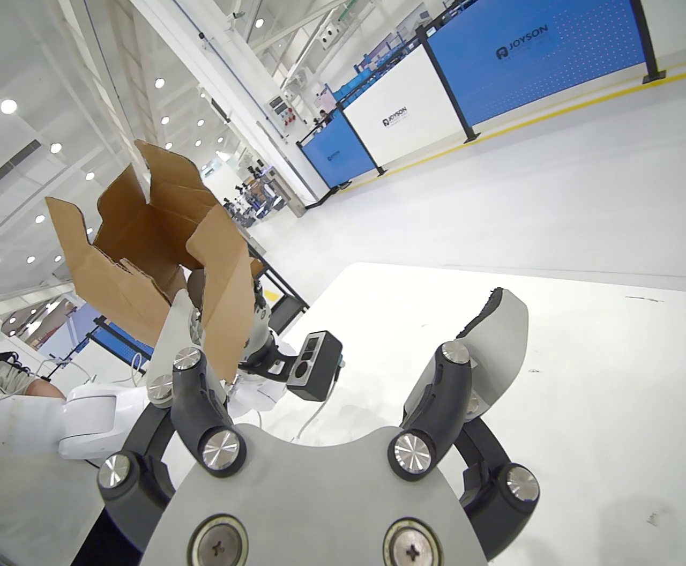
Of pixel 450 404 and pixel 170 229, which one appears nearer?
pixel 450 404

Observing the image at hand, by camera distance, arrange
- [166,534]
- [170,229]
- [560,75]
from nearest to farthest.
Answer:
[166,534] → [170,229] → [560,75]

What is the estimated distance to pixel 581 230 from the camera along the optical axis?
1.050m

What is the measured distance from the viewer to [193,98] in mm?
4554

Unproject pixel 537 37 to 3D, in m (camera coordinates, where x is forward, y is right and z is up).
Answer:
(1.539, 1.470, 1.641)

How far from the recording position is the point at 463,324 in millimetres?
397

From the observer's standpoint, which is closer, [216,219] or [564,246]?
[216,219]

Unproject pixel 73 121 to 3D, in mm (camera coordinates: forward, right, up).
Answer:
(3349, -3530, 2145)

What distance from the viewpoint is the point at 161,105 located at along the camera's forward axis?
4.085m

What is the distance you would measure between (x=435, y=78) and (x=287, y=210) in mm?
3270

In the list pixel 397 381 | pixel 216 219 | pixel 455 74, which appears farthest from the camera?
pixel 455 74

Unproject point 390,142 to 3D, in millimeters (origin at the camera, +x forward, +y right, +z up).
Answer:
(3071, 763, 1599)

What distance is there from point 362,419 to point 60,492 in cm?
76.1

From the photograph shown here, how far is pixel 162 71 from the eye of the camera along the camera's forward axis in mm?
3645

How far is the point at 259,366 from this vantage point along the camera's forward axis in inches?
12.63

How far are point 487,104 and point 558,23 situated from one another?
71.6 centimetres

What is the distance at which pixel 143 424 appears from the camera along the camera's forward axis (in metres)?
0.078

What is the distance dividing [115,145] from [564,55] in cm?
600.0

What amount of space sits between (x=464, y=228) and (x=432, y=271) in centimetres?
130.6

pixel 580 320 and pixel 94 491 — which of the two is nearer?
pixel 580 320

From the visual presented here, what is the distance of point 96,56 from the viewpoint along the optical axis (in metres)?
2.812

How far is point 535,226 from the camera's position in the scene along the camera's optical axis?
1.239 metres

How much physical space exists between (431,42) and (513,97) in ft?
2.738
